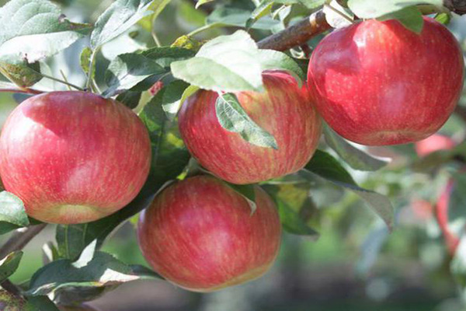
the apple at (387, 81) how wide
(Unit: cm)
around 7.8 cm

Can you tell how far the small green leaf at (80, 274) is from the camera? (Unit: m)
around 0.597 m

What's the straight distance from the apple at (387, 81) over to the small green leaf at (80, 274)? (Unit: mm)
around 198 mm

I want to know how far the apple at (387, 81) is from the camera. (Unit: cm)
around 54.4 cm

